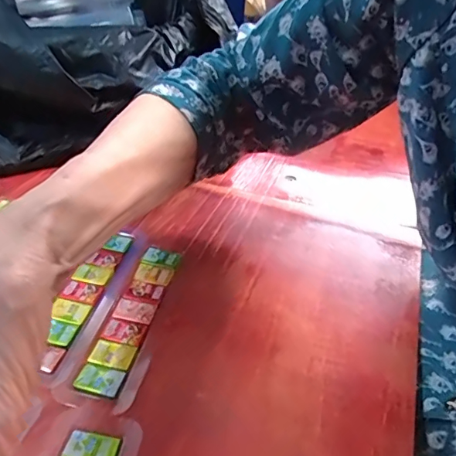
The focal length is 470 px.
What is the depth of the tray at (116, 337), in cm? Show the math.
Opposite edges: (139, 240), (67, 405)
True size ~ 11.4 cm
Size in pixels = sqrt((139 - 67)**2 + (405 - 240)**2) = 180 px
Depth = focal length * true size / size in pixels = 470 * 11.4 / 180 = 29.8 cm
